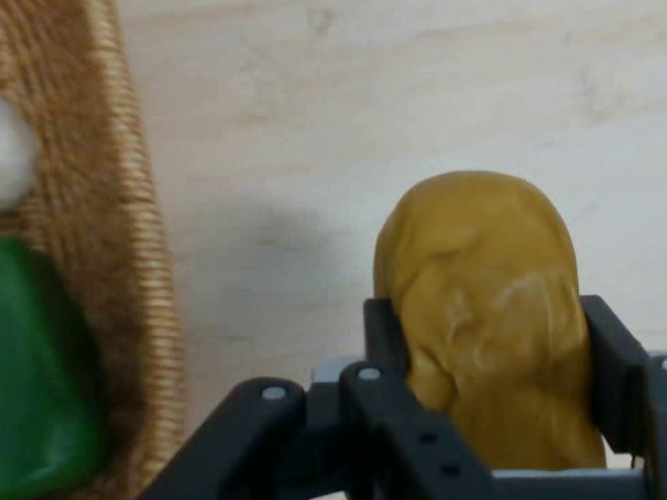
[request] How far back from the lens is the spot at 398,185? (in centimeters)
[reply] It's 32 centimeters away.
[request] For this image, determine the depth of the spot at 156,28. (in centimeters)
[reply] Maybe 33 centimeters.
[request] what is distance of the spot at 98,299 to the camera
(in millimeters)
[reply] 295 millimeters, roughly.
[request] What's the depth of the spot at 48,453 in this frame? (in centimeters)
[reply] 23 centimeters, roughly.
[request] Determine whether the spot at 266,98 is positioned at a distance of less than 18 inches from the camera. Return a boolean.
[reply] True
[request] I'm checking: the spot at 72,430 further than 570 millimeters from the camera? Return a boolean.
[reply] False
